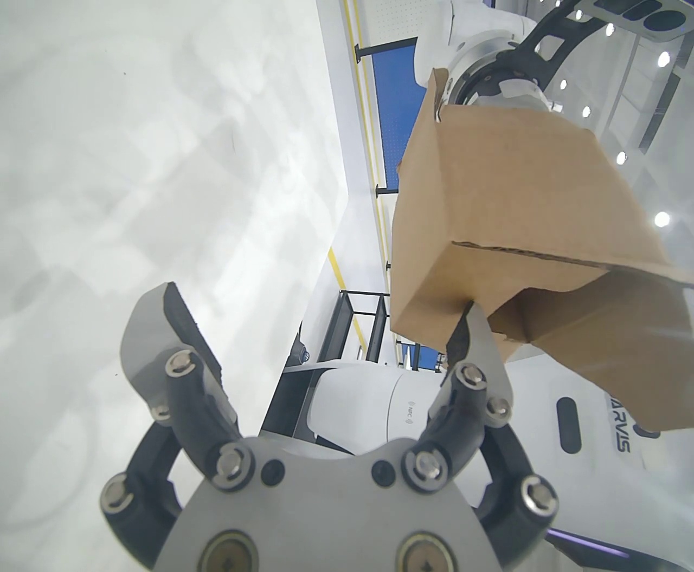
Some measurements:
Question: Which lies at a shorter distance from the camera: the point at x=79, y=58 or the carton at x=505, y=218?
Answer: The carton at x=505, y=218.

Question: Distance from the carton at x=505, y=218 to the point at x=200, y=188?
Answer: 10 inches.

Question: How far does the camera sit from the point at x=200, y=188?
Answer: 9 inches.

